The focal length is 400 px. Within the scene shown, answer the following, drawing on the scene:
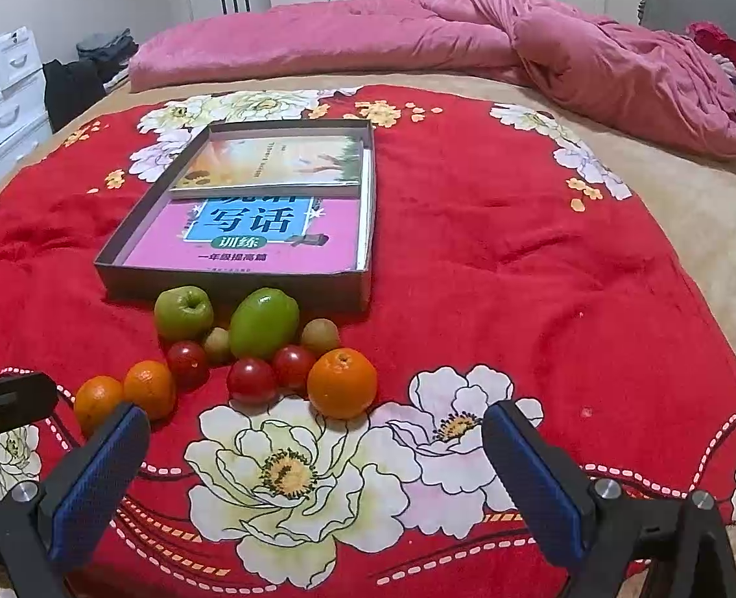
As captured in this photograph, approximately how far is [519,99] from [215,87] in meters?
0.616

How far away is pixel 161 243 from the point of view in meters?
0.333

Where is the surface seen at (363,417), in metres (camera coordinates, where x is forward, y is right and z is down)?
(0.229, -0.002, 0.070)

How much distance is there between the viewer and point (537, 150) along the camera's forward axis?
45.1 centimetres

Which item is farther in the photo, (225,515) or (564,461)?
(225,515)

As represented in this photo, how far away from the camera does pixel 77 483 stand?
0.061 metres

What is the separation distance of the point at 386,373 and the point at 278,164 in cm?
28.9

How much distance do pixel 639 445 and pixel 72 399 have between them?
0.386 metres

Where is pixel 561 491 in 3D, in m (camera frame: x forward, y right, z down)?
(0.072, 0.043, 0.041)

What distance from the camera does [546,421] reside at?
0.720 feet

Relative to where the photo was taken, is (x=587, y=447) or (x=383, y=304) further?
(x=383, y=304)

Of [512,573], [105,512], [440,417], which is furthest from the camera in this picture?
[440,417]

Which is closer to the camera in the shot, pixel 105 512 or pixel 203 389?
pixel 105 512

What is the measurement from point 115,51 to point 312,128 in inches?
78.66

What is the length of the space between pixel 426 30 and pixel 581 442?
2.749ft

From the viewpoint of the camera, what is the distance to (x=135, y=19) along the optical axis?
1963mm

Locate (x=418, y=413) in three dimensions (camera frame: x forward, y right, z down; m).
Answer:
(0.224, 0.030, 0.066)

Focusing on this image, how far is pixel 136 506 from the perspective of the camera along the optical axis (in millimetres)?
184

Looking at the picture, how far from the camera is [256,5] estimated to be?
8.346ft

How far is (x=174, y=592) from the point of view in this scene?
6.51 inches

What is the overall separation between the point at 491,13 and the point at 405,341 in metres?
0.954

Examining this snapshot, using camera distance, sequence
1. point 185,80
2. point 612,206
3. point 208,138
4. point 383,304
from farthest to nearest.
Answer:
point 185,80, point 208,138, point 612,206, point 383,304

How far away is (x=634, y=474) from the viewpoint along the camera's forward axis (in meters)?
0.185
